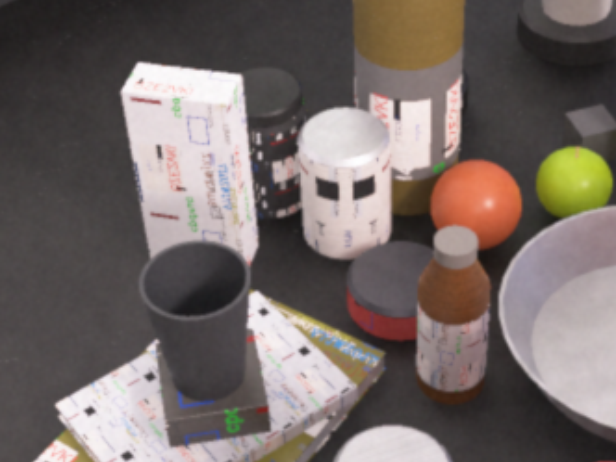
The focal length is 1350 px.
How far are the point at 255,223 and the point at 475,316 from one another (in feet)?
0.82

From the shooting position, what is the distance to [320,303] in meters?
1.11

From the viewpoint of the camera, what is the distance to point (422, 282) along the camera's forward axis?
97.0cm

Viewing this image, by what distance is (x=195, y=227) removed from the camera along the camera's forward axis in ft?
3.65

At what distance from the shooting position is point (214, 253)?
93.5cm

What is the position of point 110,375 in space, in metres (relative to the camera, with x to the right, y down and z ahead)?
(-0.149, 0.109, 1.017)

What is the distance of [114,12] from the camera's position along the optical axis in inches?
56.50

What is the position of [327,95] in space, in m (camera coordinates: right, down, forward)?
(0.019, -0.131, 1.310)

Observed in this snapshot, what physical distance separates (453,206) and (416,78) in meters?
0.11

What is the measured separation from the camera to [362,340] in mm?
1076

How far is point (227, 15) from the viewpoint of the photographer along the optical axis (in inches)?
55.85

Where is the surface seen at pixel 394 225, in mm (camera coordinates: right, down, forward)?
(74, -5, 1172)

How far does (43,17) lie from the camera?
1.44 meters

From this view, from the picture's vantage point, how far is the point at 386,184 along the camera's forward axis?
110.9cm
